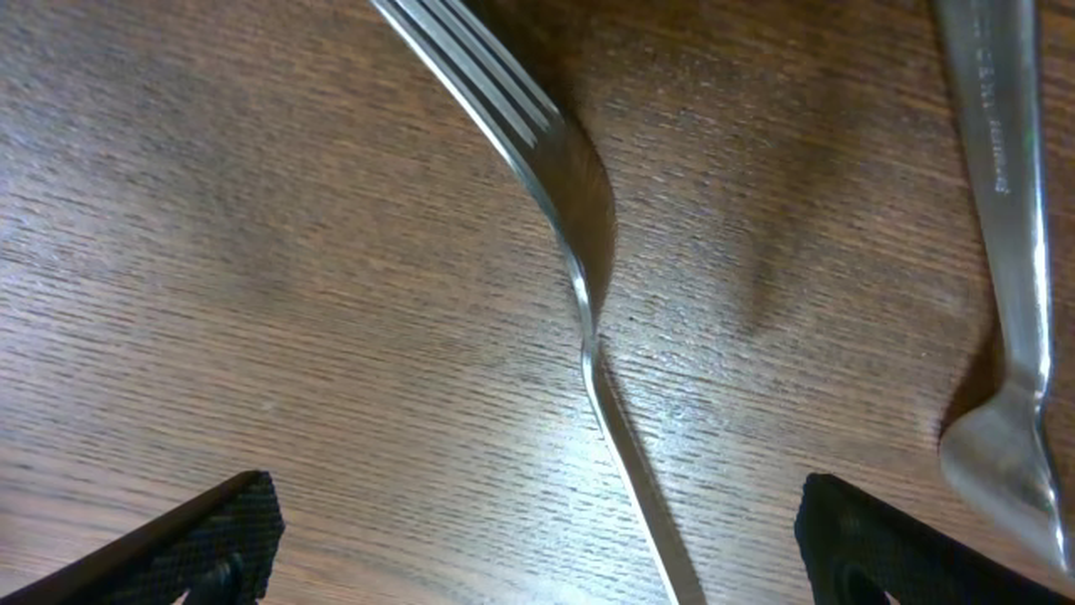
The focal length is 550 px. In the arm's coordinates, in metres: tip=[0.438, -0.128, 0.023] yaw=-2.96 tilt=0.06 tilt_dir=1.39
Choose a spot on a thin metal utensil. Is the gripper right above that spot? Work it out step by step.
Thin metal utensil: at (543, 145)
Going straight down, the gripper lands at: (535, 395)
Offset right in the image ≈ 0.001 m
Offset up in the image ≈ 0.056 m
Image right, in the arm's axes = (cos(yaw), sin(yaw)) = (cos(-2.96), sin(-2.96)) = (-0.984, -0.181)
Image up, in the arm's axes = (-sin(yaw), cos(yaw)) = (0.181, -0.984)
Move = offset right × image right + offset up × image up = 0.001 × (-0.984, -0.181) + 0.056 × (0.181, -0.984) = (0.009, -0.055) m
New position = tip + move = (0.438, -0.128) + (0.009, -0.055) = (0.447, -0.183) m
Length of the move = √(0.009² + (-0.055)²) = 0.056 m
Lined up (within 0.02 m)? 0.056 ≥ 0.02, so no
